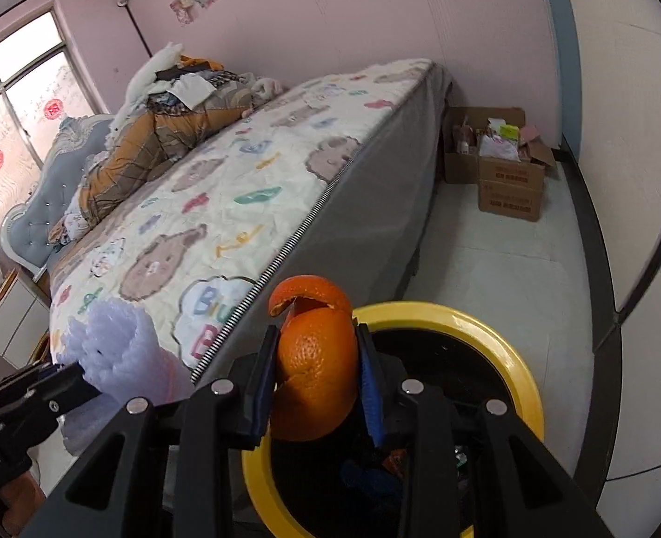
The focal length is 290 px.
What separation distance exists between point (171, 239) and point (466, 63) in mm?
1510

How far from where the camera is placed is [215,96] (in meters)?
1.295

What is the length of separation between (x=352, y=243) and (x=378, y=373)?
43.5 cm

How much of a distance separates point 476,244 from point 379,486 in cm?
92.3

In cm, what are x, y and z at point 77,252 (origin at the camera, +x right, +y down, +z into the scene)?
(-122.5, -6.9, 98.0)

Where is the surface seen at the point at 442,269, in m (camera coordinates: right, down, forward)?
(0.400, 0.005, 0.972)

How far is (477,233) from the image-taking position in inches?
40.57

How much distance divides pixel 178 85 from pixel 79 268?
119.4 centimetres

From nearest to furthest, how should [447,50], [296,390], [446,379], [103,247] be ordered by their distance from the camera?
[296,390], [446,379], [103,247], [447,50]

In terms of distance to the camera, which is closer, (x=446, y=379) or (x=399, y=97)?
(x=446, y=379)

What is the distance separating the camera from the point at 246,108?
1459mm

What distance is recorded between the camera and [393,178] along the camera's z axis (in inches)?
25.47

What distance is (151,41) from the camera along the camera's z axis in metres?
1.613

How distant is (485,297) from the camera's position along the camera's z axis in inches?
32.99

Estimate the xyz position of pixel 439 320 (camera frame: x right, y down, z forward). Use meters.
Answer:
(0.110, 0.052, 0.271)

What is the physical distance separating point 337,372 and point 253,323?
0.917 ft

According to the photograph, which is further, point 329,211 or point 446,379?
point 329,211

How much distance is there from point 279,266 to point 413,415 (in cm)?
33.5

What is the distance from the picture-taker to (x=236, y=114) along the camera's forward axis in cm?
142.7

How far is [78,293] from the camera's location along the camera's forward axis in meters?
0.552

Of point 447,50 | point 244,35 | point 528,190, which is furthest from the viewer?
point 244,35

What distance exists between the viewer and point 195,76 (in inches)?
49.32

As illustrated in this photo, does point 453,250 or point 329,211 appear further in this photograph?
point 453,250
